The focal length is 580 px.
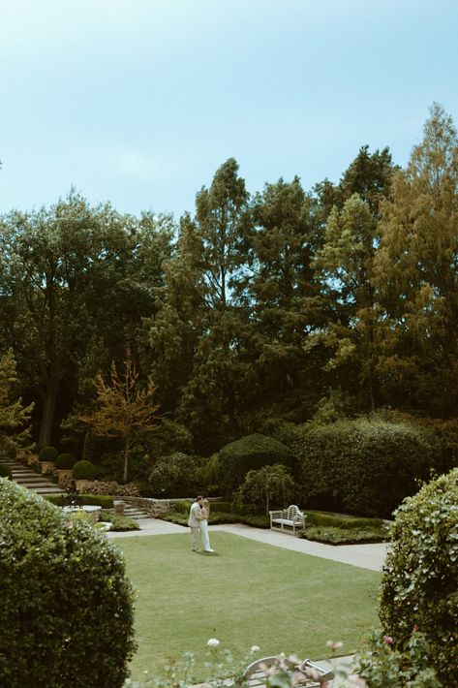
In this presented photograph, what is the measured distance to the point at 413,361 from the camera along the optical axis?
75.8 feet

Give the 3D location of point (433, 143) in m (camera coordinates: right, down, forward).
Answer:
(8.60, -8.42, 24.53)

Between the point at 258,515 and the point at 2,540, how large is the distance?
17447mm

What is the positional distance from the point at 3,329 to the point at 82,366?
19.7ft

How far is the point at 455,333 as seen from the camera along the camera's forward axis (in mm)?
23406

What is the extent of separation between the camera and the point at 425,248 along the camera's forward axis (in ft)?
76.4

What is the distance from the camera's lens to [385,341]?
22.9 m

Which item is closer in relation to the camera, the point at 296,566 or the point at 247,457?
the point at 296,566

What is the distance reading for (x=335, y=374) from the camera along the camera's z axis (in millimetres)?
26750

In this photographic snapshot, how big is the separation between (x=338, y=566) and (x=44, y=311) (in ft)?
76.8

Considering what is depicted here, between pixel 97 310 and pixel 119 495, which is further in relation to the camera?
pixel 97 310

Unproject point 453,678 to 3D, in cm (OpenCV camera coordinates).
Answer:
(183, 273, 476)

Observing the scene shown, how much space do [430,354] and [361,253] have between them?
527 cm

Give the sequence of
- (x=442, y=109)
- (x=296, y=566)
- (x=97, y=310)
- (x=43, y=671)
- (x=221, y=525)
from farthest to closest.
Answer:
(x=97, y=310) > (x=442, y=109) > (x=221, y=525) > (x=296, y=566) > (x=43, y=671)

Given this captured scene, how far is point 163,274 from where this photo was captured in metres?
29.7

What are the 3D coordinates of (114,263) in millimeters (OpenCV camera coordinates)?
(-6065, -4292, 30938)

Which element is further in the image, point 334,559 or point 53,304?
point 53,304

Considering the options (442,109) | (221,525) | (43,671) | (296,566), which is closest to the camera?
(43,671)

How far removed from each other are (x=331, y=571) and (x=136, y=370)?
59.5ft

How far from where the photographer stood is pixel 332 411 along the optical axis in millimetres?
23078

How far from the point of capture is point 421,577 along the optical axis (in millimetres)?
5035

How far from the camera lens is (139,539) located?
1683cm

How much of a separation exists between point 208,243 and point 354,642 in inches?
873
